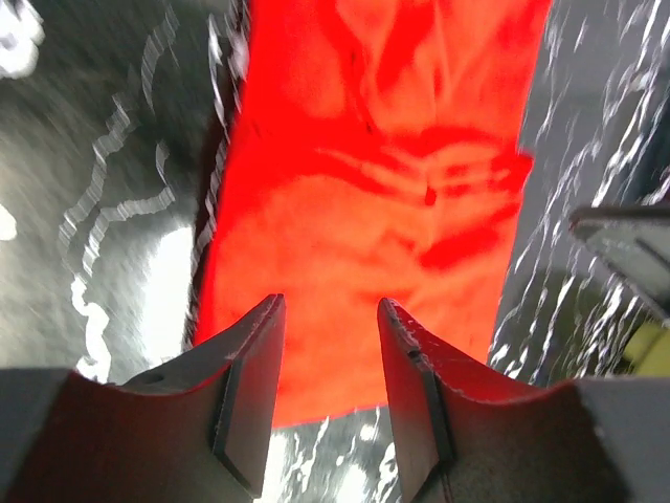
Compared with the red t-shirt seen at x=387, y=178, the spot at pixel x=512, y=290 is farther from the lens by 13.3 cm.
Compared with the spot at pixel x=128, y=56, the spot at pixel x=592, y=328 is farther from the lens by 31.4 cm.
Compared with the spot at pixel x=1, y=149, the spot at pixel x=340, y=191 is farther from the lens by 6.7 cm.
In this image, the depth of the spot at pixel x=306, y=331 is roughly 25.2 cm.
The spot at pixel x=485, y=45 has a depth from the camera of 26.1 cm.
